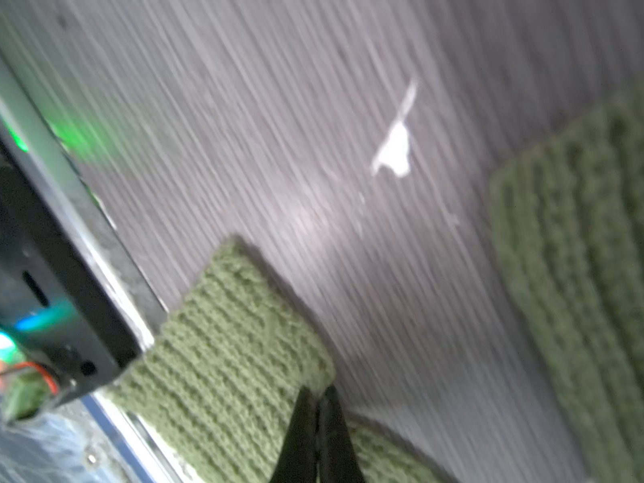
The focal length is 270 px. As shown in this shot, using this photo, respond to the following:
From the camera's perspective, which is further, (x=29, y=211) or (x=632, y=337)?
(x=29, y=211)

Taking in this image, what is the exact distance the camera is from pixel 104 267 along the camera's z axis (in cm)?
10.7

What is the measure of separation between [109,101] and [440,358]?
12.5cm

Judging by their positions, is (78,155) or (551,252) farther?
(78,155)

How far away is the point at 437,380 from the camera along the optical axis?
0.08m

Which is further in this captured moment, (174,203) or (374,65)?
(174,203)

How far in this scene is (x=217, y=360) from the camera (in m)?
0.10

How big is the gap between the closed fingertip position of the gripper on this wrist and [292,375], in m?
0.02

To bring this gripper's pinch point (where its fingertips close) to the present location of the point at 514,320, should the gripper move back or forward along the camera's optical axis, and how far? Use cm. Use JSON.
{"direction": "back", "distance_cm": 2.6}

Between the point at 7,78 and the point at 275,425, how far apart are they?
0.14 metres

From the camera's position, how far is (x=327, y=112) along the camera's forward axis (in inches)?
2.68

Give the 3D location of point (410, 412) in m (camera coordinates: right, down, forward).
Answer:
(0.029, 0.051, 0.087)

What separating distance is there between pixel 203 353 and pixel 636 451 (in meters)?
0.13

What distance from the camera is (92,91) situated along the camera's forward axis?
3.44 inches

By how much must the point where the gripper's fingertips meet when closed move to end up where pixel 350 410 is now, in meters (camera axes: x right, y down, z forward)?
(0.007, 0.004, -0.001)

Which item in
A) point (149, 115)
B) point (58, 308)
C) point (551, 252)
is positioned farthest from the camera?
point (58, 308)

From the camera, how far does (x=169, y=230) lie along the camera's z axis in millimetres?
94

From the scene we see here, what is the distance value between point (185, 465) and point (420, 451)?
108 millimetres

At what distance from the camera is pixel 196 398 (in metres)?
0.10

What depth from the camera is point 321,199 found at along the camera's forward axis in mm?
75

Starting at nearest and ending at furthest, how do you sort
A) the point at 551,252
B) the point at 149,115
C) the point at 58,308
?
the point at 551,252
the point at 149,115
the point at 58,308

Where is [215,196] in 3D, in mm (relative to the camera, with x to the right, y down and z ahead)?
(-33, -13, 85)

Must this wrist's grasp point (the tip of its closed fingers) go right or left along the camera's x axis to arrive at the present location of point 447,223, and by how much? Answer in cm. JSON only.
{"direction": "right", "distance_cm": 2.9}

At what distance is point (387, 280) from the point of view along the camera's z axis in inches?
2.99

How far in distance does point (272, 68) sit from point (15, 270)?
122 mm

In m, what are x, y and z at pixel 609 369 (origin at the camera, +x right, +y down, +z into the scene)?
(0.070, 0.029, 0.064)
